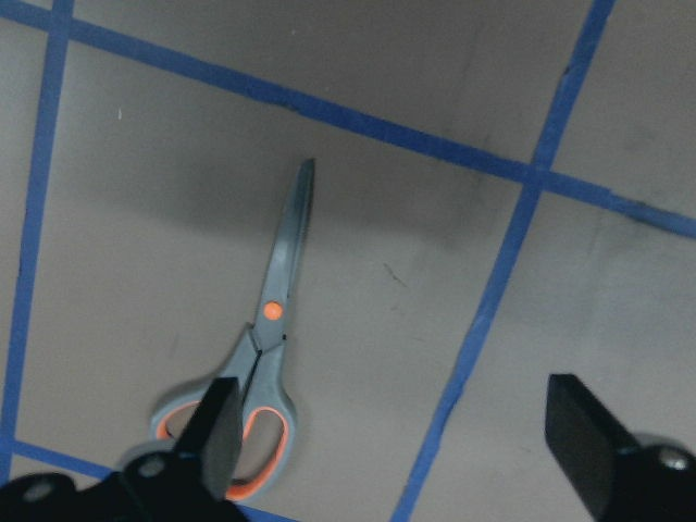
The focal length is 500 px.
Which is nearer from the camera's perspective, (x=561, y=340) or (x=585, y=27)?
(x=585, y=27)

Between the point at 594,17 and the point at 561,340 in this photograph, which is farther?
the point at 561,340

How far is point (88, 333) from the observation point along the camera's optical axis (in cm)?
27.4

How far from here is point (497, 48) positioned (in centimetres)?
23.9

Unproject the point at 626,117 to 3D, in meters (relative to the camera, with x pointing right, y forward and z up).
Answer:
(0.133, 0.244, 0.069)

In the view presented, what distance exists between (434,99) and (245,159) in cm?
9.8

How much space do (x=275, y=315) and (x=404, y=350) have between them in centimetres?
7.1

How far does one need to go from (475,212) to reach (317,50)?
0.111 meters

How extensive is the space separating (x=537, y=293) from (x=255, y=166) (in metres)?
0.160

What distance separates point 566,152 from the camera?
0.248 m

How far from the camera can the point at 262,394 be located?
0.881ft

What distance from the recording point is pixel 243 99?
0.812ft

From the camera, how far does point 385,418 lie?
279mm

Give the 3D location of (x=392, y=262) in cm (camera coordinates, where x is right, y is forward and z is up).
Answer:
(2.0, 26.0, -0.1)

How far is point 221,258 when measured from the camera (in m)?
0.264

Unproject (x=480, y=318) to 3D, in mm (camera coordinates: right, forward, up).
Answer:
(67, 267, -31)

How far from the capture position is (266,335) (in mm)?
265

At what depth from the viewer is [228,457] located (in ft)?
0.399

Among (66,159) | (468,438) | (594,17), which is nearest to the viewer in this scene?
(594,17)

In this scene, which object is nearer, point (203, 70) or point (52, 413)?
point (203, 70)

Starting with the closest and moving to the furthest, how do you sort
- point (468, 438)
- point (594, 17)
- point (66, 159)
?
point (594, 17), point (66, 159), point (468, 438)

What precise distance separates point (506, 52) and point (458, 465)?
8.65 inches

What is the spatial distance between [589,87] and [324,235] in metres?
0.148
